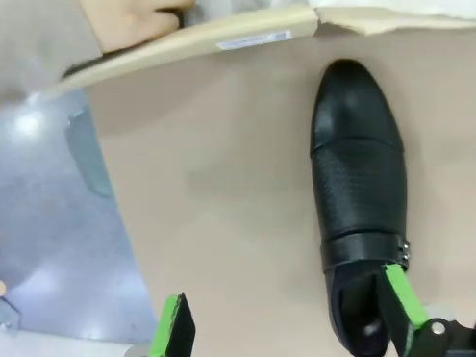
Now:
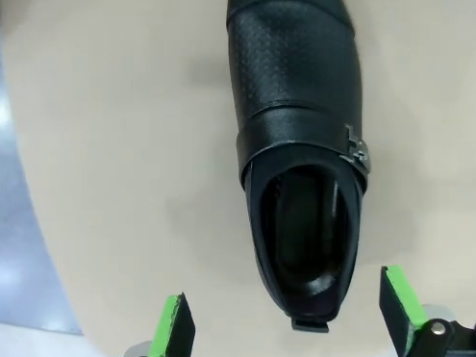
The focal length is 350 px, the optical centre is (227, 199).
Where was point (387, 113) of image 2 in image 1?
[424, 203]
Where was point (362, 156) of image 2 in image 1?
[406, 255]
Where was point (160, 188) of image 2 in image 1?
[250, 260]
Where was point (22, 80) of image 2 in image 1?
[125, 172]
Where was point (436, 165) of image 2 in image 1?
[458, 236]
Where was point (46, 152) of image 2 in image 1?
[151, 230]
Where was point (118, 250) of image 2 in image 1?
[212, 303]
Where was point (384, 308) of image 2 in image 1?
on the gripper
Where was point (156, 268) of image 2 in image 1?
[243, 316]
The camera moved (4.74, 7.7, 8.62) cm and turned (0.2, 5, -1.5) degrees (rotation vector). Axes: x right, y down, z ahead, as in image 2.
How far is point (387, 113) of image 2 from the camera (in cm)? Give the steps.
Same point in image 1: (424, 203)
Lens distortion: too large to triangulate
Depth ≈ 24.9 cm
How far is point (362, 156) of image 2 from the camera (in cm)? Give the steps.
Same point in image 1: (406, 255)
Lens distortion: too large to triangulate
Depth ≈ 19.0 cm
